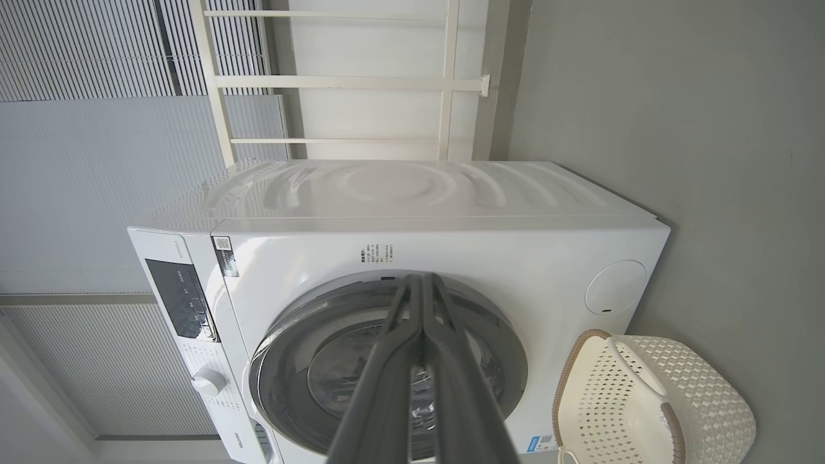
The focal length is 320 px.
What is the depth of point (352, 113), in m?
1.075
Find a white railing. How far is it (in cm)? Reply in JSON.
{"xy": [448, 84], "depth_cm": 103.1}
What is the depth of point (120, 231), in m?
1.222
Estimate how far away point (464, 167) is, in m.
0.636
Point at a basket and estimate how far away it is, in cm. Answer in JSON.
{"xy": [680, 401], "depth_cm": 32.6}
